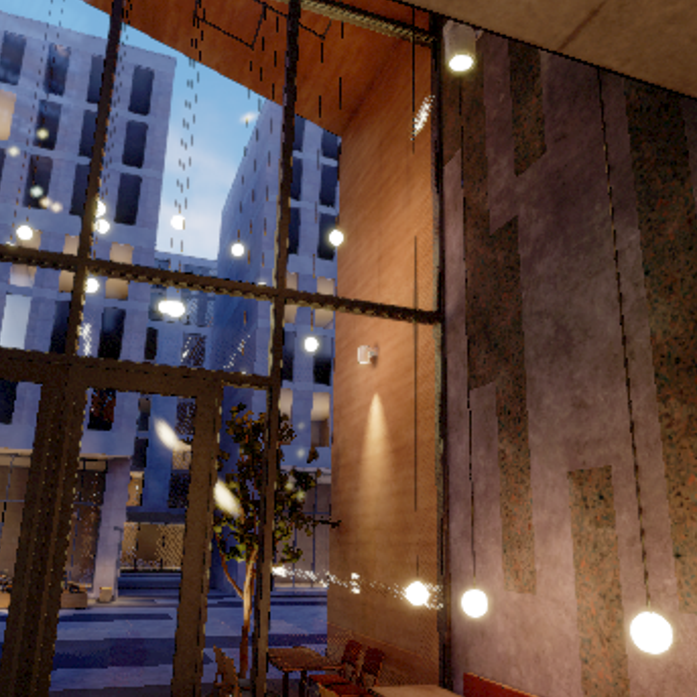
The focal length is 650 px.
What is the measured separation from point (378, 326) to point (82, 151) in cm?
3193

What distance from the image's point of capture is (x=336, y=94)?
11.8m

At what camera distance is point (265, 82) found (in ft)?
39.5

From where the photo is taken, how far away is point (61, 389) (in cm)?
604

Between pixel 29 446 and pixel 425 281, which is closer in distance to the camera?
pixel 425 281

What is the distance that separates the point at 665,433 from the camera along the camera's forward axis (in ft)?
14.6

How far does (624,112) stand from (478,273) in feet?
7.49

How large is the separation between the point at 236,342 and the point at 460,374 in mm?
31260

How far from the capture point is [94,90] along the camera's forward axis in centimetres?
3594

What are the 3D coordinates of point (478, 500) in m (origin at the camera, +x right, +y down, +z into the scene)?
(1.32, 1.55, 6.53)

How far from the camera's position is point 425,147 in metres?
8.88

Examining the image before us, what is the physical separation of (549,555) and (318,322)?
1430 inches

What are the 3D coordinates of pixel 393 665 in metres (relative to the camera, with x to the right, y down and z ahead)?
(0.55, 3.89, 7.85)

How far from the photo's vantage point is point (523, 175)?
653 cm

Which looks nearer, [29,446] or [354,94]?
[354,94]

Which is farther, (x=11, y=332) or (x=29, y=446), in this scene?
(x=11, y=332)

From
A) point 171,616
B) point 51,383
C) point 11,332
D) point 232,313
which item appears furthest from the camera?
point 232,313

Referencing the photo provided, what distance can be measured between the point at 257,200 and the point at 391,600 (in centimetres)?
3132

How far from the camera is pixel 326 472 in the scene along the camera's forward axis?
110 ft

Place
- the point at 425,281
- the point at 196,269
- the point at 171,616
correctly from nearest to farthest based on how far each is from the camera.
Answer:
the point at 425,281, the point at 171,616, the point at 196,269

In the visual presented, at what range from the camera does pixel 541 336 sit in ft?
19.4

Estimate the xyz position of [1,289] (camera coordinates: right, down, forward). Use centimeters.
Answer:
(-1526, -255, 2868)

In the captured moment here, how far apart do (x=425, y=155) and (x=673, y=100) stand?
4333 mm
